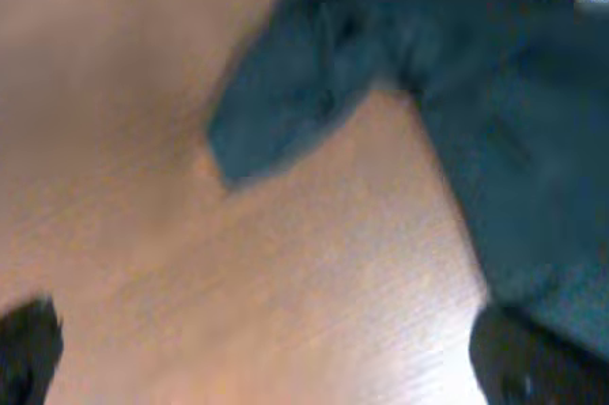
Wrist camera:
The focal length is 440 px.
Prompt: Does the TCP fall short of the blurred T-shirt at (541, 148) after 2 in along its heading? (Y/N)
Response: Y

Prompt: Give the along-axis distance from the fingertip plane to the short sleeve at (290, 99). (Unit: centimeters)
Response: Around 14.7 cm to go.

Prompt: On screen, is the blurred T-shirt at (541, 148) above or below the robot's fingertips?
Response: In the image, the blurred T-shirt at (541, 148) is above the robot's fingertips.

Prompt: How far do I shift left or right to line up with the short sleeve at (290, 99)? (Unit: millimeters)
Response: It comes to 12 mm to the right.

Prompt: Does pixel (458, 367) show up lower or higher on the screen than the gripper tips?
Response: In the photo, pixel (458, 367) appears lower than the gripper tips.

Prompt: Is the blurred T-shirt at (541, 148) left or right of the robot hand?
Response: It's right for the blurred T-shirt at (541, 148).

